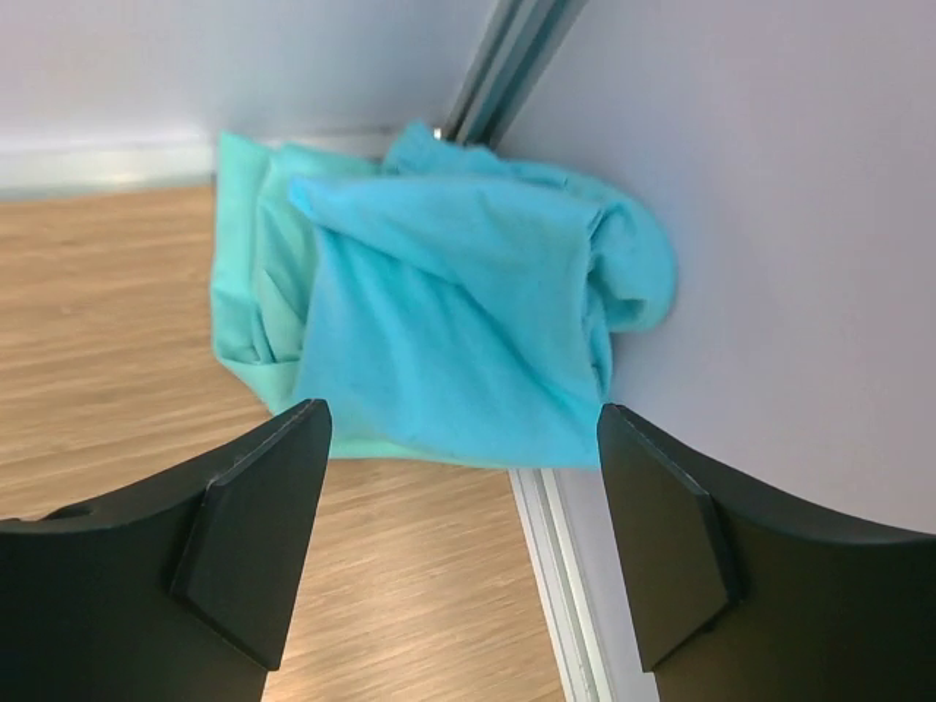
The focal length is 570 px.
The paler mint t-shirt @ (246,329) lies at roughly 32.4 centimetres from the camera.
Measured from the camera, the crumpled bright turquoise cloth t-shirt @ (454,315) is 31.6 centimetres away.
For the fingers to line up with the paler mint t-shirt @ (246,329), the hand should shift 12.5 centimetres to the left.
